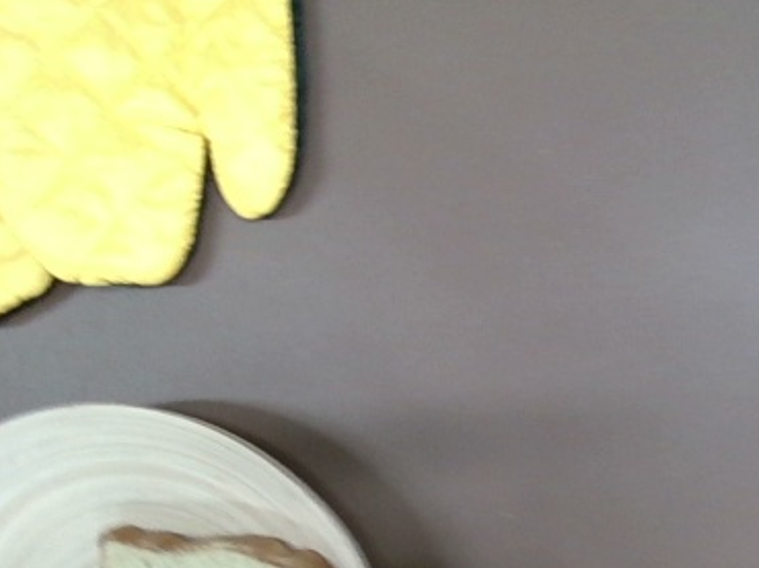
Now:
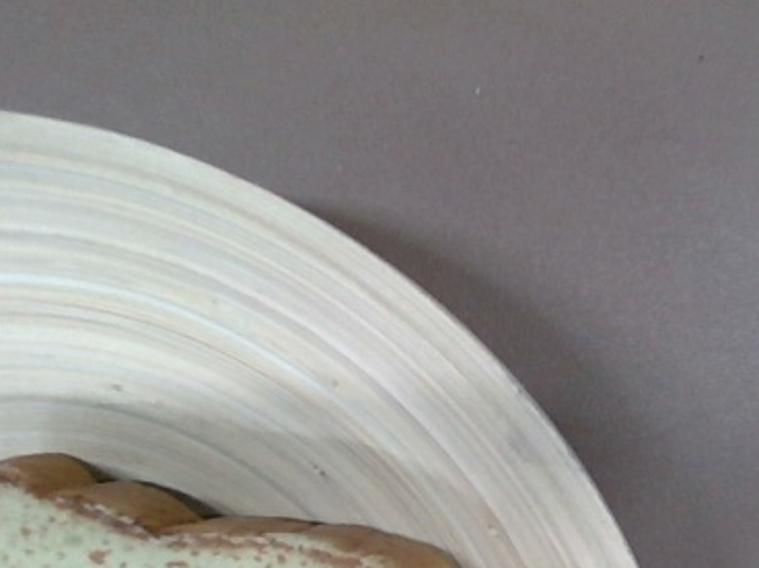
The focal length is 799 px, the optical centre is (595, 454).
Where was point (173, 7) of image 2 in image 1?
[124, 336]
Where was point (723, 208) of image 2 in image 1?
[366, 390]
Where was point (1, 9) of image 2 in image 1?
[56, 346]
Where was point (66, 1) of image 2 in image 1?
[81, 339]
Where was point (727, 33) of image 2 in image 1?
[355, 314]
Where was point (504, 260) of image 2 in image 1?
[278, 424]
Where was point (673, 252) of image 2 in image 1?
[348, 412]
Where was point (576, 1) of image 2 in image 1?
[289, 309]
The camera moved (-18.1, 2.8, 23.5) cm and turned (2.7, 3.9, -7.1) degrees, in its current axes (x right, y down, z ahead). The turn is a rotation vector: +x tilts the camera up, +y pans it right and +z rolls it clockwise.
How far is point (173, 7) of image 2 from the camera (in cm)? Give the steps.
In image 1: (124, 336)
Lens distortion: small
Without the rotation = (124, 336) rotated by (-2.7, -3.9, 7.1) degrees = (69, 307)
Disparity in y = 307 − 7 = 300 px
Pixels from centre = 307 − 454 = -147 px
Depth = (focal length × move down − pixels from centre × move ahead) / disparity = (799 × 2.8 − (-147) × 23.5) / 300 = (2237.2 − (-3454.5)) / 300 = 5691.7 / 300 = 19.0 cm
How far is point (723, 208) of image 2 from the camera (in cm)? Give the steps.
In image 1: (366, 390)
Lens distortion: small
Without the rotation = (366, 390) rotated by (-2.7, -3.9, 7.1) degrees = (315, 395)
Disparity in x = 315 − 723 = -408 px
Pixels from centre = 315 − 595 = -280 px
Depth = (focal length × move right − pixels from centre × move ahead) / disparity = (799 × (-18.1) − (-280) × 23.5) / (-408) = (-14461.9 − (-6580)) / (-408) = -7881.9 / (-408) = 19.3 cm
